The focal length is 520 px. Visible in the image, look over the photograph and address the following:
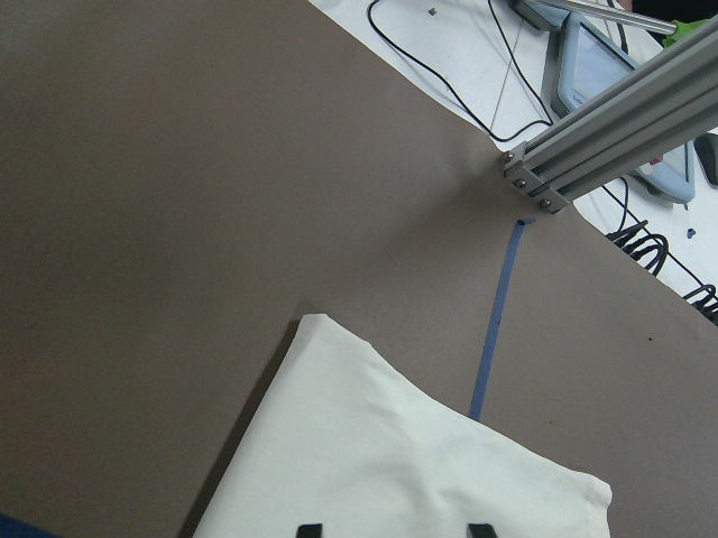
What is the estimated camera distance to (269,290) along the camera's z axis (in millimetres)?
323

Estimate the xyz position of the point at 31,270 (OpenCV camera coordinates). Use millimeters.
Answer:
(-164, -1, 261)

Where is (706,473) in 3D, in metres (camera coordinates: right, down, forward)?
(0.327, 0.190, 0.489)

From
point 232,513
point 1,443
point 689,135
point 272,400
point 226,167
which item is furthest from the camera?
point 689,135

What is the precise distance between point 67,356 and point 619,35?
40.01 inches

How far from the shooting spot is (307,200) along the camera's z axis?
14.15 inches

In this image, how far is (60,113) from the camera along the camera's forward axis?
0.29 m

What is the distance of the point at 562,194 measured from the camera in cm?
46.6

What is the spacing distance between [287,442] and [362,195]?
0.18 m

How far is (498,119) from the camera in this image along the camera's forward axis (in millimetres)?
679

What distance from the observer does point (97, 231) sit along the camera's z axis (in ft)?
0.93

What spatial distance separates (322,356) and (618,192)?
59.3 centimetres

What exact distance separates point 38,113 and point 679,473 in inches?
22.34

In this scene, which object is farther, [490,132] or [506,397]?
[490,132]

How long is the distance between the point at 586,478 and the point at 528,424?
0.07m

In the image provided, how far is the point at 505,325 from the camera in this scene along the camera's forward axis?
1.367 ft

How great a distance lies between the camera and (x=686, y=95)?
36.0cm

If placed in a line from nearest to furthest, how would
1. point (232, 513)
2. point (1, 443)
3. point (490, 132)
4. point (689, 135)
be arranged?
point (1, 443), point (232, 513), point (689, 135), point (490, 132)

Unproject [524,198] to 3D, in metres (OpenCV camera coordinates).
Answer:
(0.151, -0.067, 0.477)

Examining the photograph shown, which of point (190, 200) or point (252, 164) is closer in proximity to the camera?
point (190, 200)

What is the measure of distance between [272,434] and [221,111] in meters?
0.21

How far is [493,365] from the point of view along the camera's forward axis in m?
0.40
